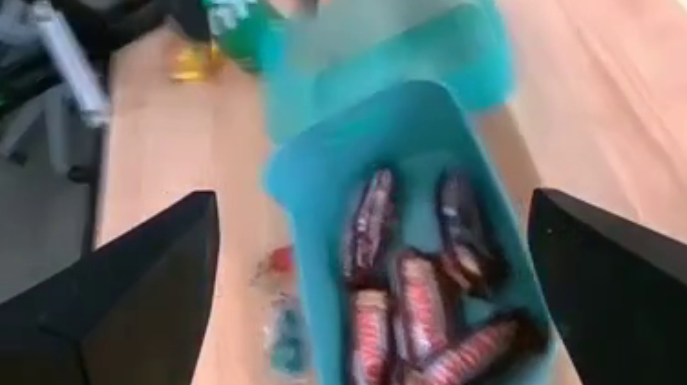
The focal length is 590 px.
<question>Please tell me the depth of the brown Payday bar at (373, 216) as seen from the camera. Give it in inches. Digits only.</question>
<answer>16.3</answer>
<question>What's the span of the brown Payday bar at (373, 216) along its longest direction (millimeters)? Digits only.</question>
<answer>84</answer>
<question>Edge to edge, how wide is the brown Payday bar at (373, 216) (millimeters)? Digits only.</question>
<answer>30</answer>
